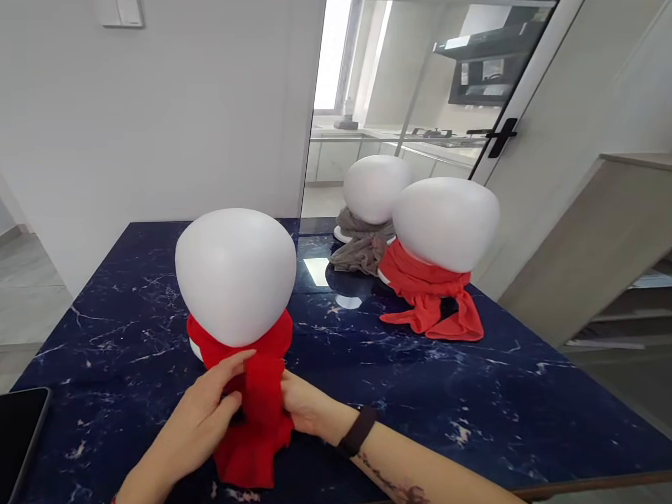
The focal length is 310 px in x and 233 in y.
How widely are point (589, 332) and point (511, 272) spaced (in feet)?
1.912

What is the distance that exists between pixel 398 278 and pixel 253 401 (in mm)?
414

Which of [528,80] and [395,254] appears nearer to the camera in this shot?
[395,254]

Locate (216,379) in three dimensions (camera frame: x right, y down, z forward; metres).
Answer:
(-0.119, 0.169, 0.302)

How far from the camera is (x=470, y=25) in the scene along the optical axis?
199.3 centimetres

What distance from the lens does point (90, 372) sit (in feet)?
1.293

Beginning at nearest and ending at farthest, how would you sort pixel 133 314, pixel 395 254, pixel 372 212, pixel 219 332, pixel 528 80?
pixel 219 332
pixel 133 314
pixel 395 254
pixel 372 212
pixel 528 80

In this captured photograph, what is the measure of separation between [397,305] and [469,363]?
0.154m

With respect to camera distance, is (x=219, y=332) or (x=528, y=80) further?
(x=528, y=80)

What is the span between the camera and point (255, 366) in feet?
1.147

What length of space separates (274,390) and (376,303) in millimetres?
331

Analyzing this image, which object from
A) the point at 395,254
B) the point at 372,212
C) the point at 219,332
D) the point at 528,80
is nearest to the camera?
the point at 219,332

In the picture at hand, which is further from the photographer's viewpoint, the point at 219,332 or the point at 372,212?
the point at 372,212

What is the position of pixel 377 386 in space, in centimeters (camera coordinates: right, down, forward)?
(5.2, 24.6, 47.3)

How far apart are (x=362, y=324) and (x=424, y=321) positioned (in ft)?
0.332

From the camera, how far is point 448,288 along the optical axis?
64.4 centimetres

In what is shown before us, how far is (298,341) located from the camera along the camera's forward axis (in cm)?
51.9

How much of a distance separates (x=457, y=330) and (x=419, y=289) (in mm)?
103

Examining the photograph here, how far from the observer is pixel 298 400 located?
36.8 cm

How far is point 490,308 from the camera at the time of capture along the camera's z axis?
69.7 centimetres

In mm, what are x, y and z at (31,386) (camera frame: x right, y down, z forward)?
(-421, 254, 361)

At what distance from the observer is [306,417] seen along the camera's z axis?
14.35 inches

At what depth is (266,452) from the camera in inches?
13.37
